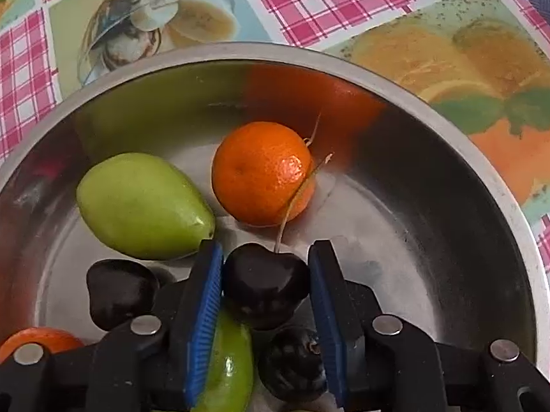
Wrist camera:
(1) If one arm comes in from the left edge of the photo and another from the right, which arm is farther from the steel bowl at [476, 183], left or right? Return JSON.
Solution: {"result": "left"}
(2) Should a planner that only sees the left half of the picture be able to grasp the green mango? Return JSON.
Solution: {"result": "yes"}
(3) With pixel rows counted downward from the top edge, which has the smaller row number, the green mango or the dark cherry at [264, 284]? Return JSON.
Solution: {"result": "the green mango"}
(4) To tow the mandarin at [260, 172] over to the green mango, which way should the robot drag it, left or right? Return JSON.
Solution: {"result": "left"}
